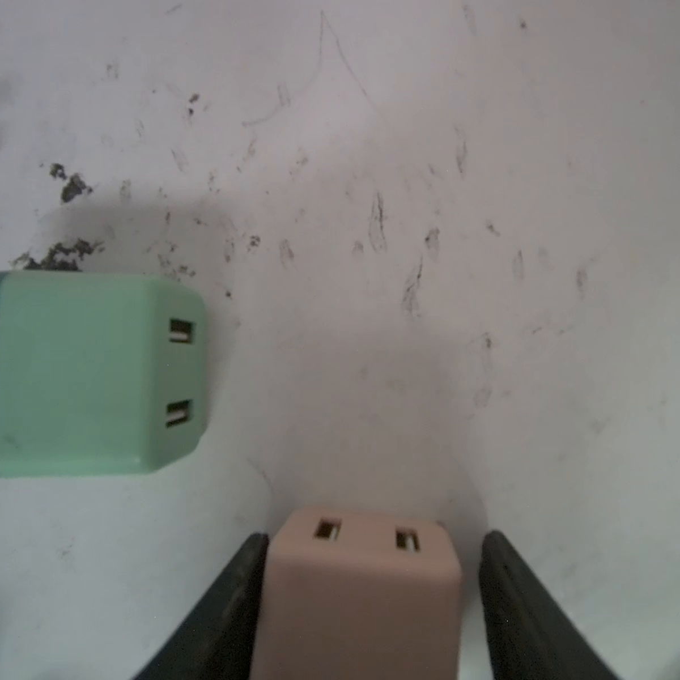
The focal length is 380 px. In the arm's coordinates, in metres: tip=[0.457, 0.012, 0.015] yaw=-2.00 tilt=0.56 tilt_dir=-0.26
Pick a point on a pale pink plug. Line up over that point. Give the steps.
Pale pink plug: at (362, 588)
Where the gripper would land: (370, 551)
Offset right in the image ≈ 0.001 m
Offset up in the image ≈ 0.003 m
Image right, in the arm's axes = (cos(yaw), sin(yaw)) = (cos(-2.00), sin(-2.00)) = (-0.416, -0.909)
Image up, in the arm's axes = (-sin(yaw), cos(yaw)) = (0.909, -0.416)
Move = offset right × image right + offset up × image up = 0.001 × (-0.416, -0.909) + 0.003 × (0.909, -0.416) = (0.002, -0.002) m
Target = tip + move = (0.457, 0.012) + (0.002, -0.002) = (0.459, 0.010) m
Length of the move = √(0.002² + (-0.002)²) = 0.003 m
Lined up before the move (within 0.02 m)? 0.003 < 0.02, so yes
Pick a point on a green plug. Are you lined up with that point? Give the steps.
Green plug: at (68, 377)
Where the gripper would land: (370, 551)
Offset right in the image ≈ -0.059 m
Offset up in the image ≈ 0.041 m
Image right, in the arm's axes = (cos(yaw), sin(yaw)) = (cos(-2.00), sin(-2.00)) = (-0.416, -0.909)
Image up, in the arm's axes = (-sin(yaw), cos(yaw)) = (0.909, -0.416)
Move = offset right × image right + offset up × image up = -0.059 × (-0.416, -0.909) + 0.041 × (0.909, -0.416) = (0.062, 0.037) m
Target = tip + move = (0.457, 0.012) + (0.062, 0.037) = (0.519, 0.049) m
Length of the move = √(0.062² + 0.037²) = 0.072 m
Lined up (within 0.02 m)? 0.072 ≥ 0.02, so no
